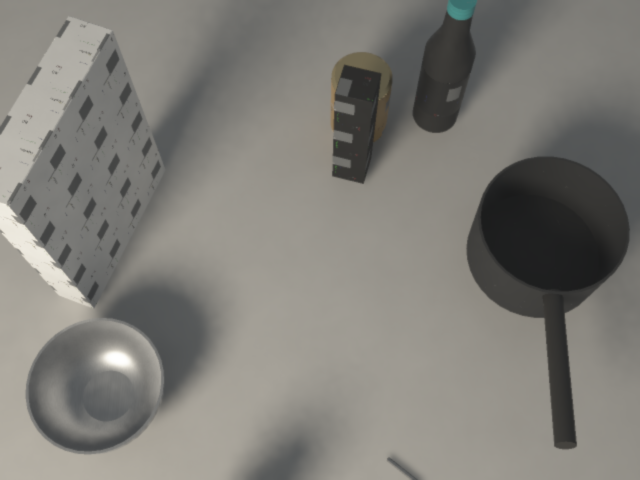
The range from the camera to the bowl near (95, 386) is 930 mm.
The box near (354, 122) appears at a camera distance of 904 mm.
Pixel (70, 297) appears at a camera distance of 962 mm.
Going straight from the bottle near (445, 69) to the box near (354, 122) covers 129 mm.
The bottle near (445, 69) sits 935 mm from the camera.
